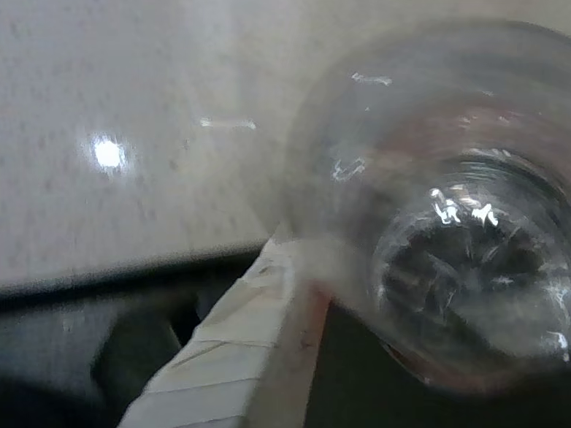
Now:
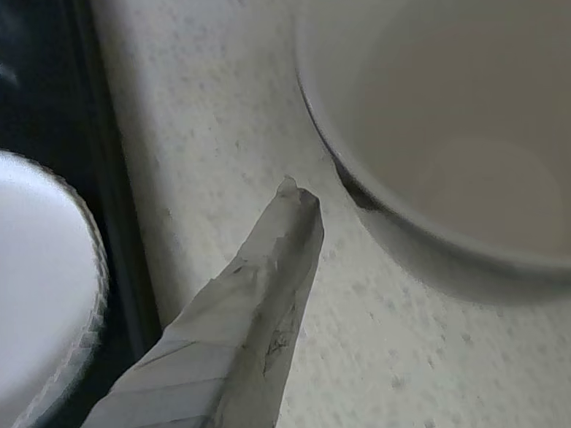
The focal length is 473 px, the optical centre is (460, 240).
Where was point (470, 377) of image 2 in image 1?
out of view
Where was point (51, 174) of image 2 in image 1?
out of view
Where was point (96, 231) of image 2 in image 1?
out of view
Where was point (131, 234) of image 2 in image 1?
out of view
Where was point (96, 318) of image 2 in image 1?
out of view
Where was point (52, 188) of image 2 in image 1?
out of view
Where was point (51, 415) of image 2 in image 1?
out of view
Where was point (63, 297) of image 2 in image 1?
out of view
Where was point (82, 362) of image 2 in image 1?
out of view
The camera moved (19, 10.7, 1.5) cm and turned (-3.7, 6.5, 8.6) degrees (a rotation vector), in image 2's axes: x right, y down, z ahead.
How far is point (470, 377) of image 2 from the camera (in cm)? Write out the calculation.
Same point in image 1: out of view, so can't triangulate
Estimated depth ≈ 15.6 cm
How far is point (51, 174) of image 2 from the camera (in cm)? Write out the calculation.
Same point in image 1: out of view, so can't triangulate
Estimated depth ≈ 16.0 cm
